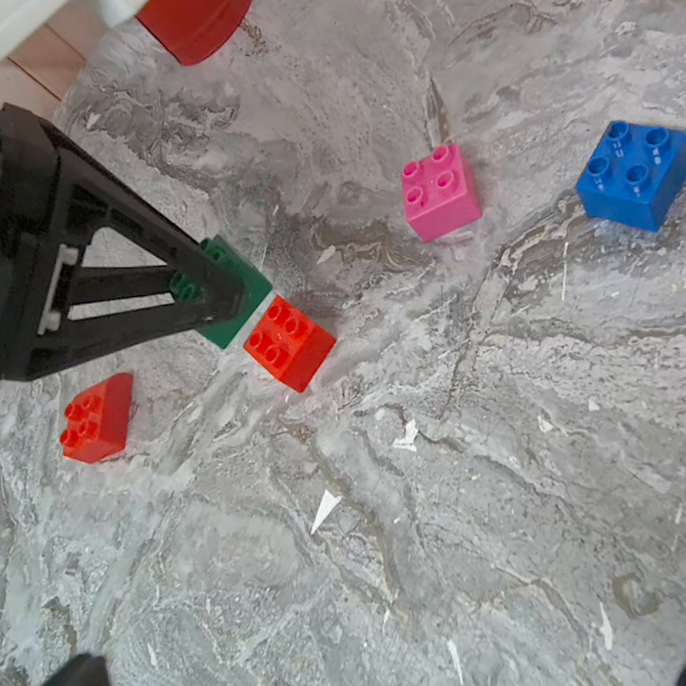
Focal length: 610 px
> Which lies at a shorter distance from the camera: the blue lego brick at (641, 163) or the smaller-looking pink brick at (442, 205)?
the blue lego brick
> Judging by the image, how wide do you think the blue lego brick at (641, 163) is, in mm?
about 38 mm
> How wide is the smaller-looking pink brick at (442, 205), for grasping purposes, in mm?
about 35 mm
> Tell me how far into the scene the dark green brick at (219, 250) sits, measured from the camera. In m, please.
about 0.247 m
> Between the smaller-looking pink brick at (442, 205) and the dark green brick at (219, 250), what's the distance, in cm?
about 10.5 cm
